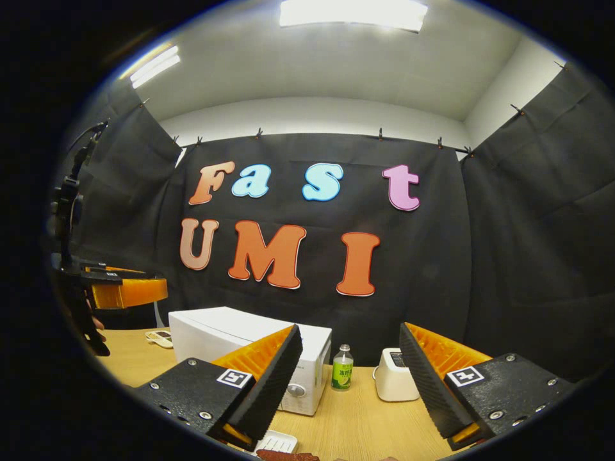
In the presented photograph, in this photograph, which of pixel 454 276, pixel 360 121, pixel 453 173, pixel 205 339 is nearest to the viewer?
pixel 205 339

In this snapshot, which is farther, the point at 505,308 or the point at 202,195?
the point at 202,195

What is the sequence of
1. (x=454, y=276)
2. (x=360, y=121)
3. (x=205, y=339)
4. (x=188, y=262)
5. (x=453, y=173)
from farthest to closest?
(x=360, y=121) > (x=188, y=262) > (x=453, y=173) > (x=454, y=276) > (x=205, y=339)

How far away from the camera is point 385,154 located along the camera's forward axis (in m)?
0.954

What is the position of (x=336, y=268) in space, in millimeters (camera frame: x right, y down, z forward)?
(113, 176, 812)

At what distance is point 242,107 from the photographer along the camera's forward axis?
1764mm

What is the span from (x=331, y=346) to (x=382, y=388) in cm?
36.1

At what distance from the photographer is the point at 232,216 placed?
1003mm

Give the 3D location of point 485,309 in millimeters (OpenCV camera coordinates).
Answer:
(698, 371, 530)

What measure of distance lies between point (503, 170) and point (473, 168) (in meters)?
0.241

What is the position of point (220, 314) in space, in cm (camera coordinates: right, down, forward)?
(-29.7, 29.8, 57.0)

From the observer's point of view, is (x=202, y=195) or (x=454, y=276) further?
(x=202, y=195)

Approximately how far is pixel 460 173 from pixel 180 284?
5.589ft

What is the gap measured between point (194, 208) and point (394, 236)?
1.100 meters

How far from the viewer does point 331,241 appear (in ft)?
2.787

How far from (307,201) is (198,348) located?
0.791 meters

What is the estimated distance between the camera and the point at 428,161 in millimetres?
900

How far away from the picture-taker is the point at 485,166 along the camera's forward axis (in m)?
0.693

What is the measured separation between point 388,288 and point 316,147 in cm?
88.3

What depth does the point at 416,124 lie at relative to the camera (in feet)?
5.147

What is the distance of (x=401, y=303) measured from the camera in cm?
71.1

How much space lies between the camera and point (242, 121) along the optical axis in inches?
67.78
